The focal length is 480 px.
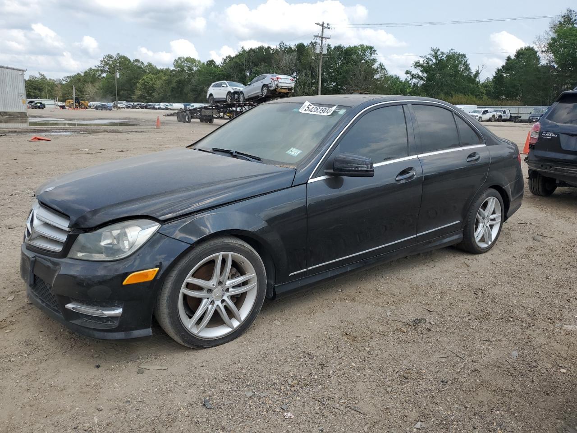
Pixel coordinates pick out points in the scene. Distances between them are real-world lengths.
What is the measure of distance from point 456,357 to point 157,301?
6.32ft

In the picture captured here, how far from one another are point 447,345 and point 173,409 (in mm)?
1837

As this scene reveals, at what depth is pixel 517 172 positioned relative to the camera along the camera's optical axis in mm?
5336

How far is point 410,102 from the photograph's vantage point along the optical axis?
14.4 ft

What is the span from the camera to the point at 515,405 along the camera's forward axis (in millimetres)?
2621

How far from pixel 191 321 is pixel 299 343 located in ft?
2.46

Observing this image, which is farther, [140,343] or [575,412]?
[140,343]

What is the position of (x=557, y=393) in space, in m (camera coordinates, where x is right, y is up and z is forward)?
(1.54, -1.01, 2.74)

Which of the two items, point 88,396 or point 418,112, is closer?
point 88,396

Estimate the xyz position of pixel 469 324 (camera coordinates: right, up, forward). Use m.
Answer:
(1.35, -0.81, 3.57)

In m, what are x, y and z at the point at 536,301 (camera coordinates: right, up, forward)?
(2.06, -0.71, 3.98)

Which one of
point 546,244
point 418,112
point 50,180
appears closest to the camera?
point 50,180

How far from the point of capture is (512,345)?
3268mm

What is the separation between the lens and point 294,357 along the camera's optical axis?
3059 mm

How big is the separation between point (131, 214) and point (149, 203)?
0.47 ft

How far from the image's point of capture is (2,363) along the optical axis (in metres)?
2.89

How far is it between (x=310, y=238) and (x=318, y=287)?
2.85ft

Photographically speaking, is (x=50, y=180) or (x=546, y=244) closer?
(x=50, y=180)

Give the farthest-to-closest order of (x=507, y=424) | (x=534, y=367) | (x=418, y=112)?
(x=418, y=112) → (x=534, y=367) → (x=507, y=424)

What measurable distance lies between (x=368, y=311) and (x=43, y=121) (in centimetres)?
3461

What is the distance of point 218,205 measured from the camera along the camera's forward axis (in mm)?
3049

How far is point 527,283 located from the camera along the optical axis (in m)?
4.37

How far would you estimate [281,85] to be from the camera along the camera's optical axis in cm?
2602
